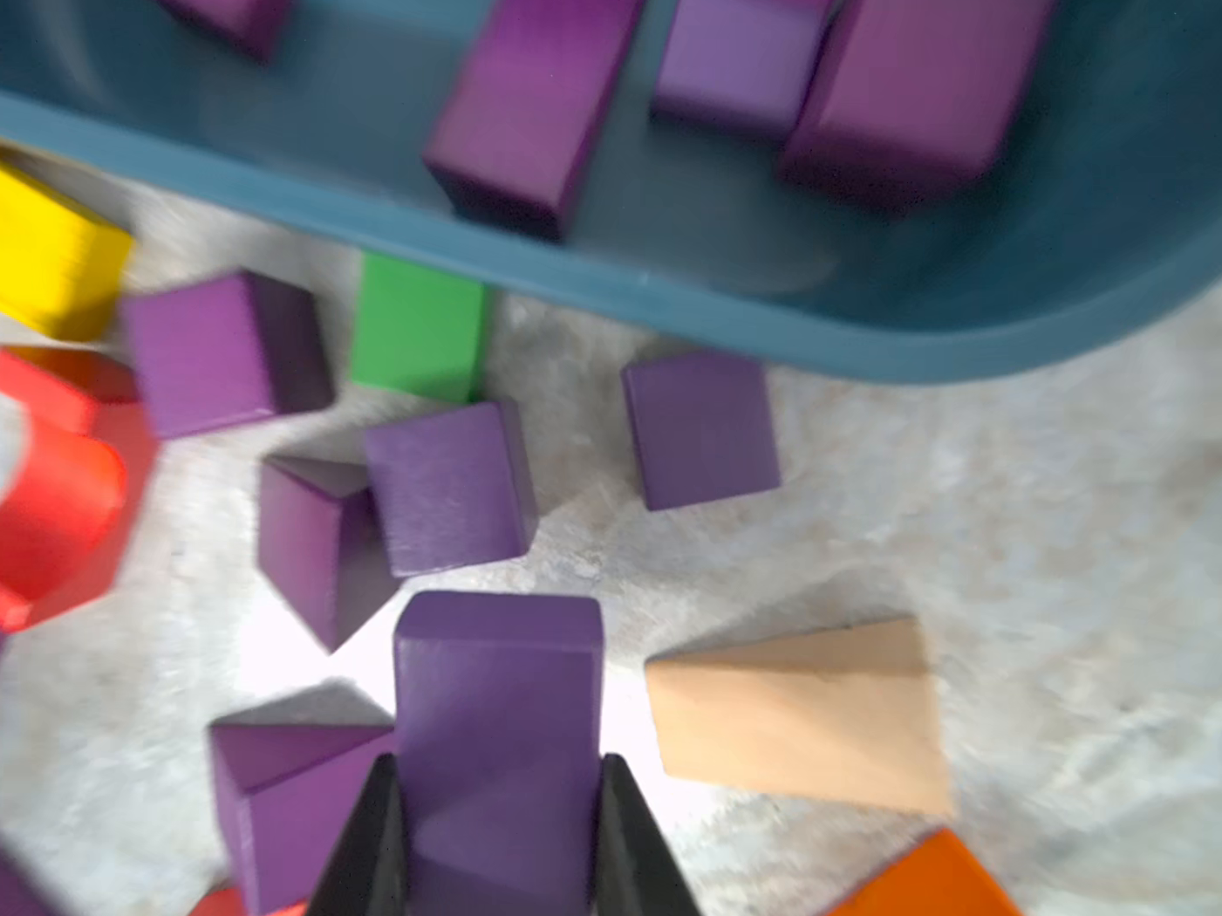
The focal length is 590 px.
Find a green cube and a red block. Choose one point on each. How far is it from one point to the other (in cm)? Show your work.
Green cube: at (419, 332), depth ≈ 13.1 cm
Red block: at (30, 562), depth ≈ 14.0 cm
Gap across the image ≈ 10.6 cm
Depth gap = 14.0 − 13.1 = 0.9 cm
Distance = √(gap across the image² + depth gap²) = √(10.6² + 0.9²) = 10.6 cm
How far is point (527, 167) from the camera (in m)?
0.120
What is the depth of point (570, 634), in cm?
7.7
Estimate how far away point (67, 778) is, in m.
0.166
